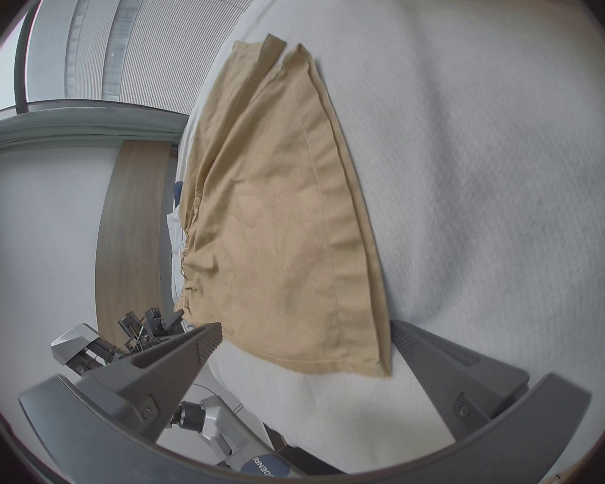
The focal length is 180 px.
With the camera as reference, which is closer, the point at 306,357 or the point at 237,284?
the point at 306,357

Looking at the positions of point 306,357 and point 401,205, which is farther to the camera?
point 306,357

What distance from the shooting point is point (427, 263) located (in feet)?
0.20

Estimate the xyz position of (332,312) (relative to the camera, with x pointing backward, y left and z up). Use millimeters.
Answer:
(-99, -17, -40)

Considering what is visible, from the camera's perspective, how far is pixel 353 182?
86 millimetres

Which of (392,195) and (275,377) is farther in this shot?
(275,377)

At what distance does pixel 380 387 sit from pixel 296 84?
21.9 cm

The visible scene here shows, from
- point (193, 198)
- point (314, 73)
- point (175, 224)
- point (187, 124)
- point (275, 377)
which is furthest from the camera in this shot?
point (187, 124)

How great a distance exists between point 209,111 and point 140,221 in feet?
3.30

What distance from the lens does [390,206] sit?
7.2 cm

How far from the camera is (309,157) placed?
11.1 cm

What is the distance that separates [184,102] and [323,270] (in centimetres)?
154.0

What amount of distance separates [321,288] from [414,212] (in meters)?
0.07

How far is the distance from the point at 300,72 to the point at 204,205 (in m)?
0.24

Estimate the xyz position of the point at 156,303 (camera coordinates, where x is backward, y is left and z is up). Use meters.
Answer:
(-0.785, 0.799, -0.339)

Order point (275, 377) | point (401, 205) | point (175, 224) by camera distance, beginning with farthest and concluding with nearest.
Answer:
point (175, 224) > point (275, 377) > point (401, 205)

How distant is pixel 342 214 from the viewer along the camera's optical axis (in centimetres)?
9.3

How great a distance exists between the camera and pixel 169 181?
3.359 ft

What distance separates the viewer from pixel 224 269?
9.27 inches

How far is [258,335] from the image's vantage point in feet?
0.55

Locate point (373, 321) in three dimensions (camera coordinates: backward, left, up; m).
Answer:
(-0.079, -0.034, -0.038)

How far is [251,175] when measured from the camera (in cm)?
18.0

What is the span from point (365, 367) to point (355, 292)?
4.2 cm
